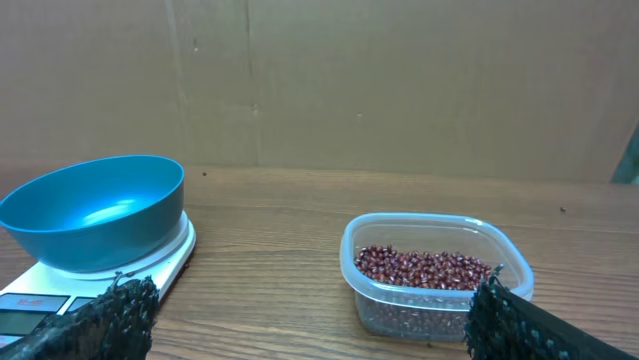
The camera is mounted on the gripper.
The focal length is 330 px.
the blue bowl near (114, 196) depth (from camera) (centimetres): 41.0
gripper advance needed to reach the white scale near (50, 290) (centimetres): 16.6
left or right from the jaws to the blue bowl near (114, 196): left
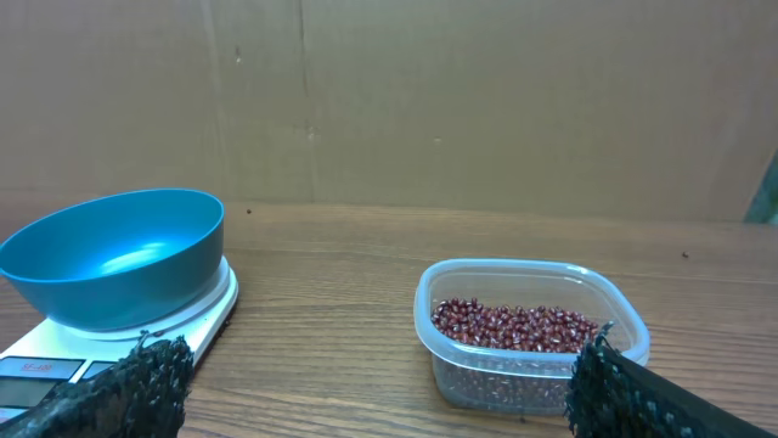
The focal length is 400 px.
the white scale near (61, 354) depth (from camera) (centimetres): 31.2
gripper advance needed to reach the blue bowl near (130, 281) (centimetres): 16.8
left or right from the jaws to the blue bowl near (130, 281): left
